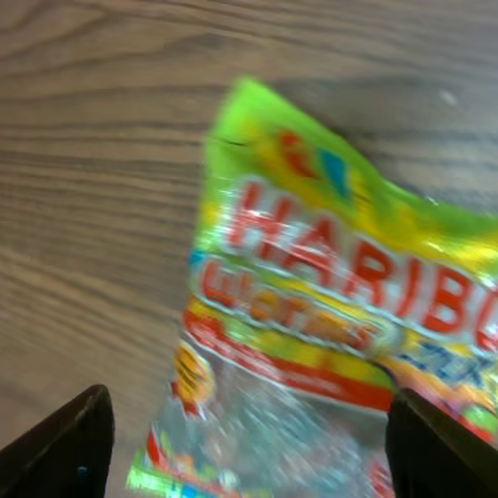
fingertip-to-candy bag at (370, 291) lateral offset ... Right by 41 millimeters.
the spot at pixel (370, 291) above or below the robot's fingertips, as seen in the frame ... Above.
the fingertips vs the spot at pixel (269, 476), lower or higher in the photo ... Higher.
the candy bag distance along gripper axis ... 60 millimeters.
